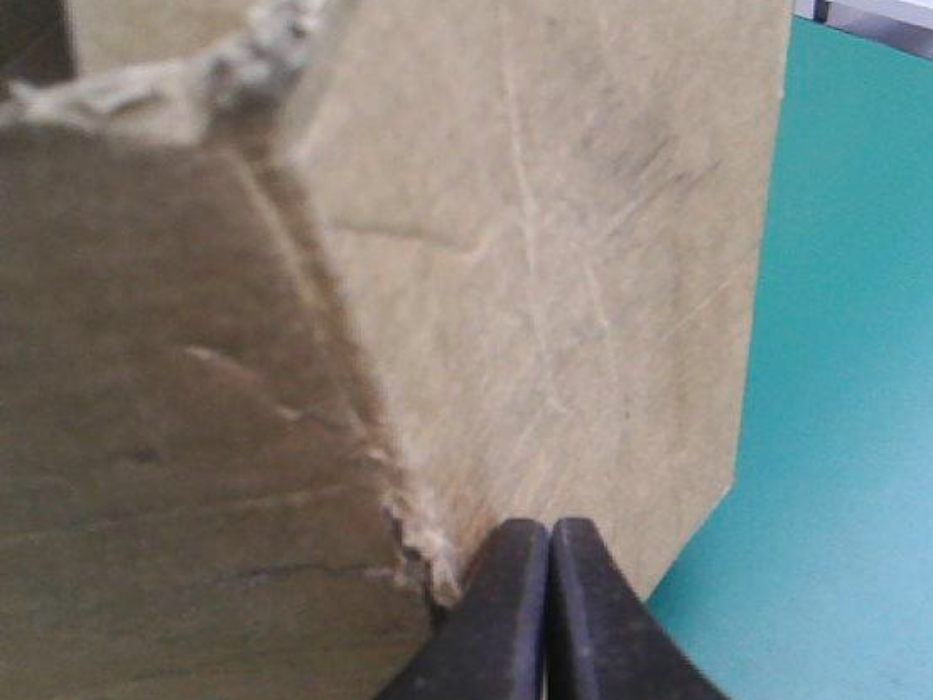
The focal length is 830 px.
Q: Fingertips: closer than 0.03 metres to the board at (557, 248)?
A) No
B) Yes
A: A
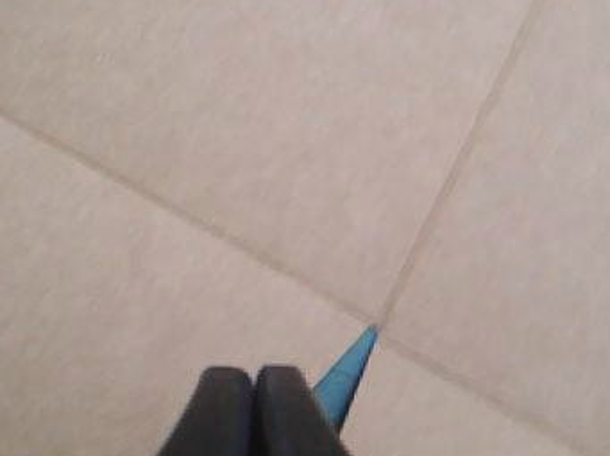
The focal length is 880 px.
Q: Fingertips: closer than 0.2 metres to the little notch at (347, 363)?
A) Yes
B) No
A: A
